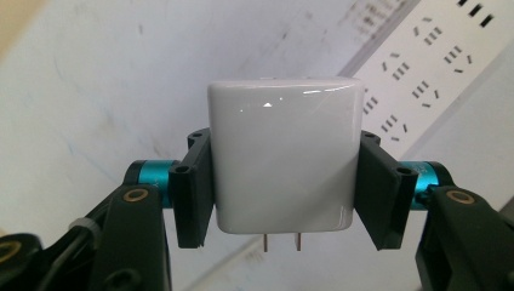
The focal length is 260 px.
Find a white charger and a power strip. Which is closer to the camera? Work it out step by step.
White charger: at (286, 121), depth: about 8.2 cm
Power strip: at (439, 49), depth: about 23.9 cm
Comparison: 8.2 < 23.9
Closer: white charger
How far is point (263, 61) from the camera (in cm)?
27.1
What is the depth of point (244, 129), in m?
0.083
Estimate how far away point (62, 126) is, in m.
0.282
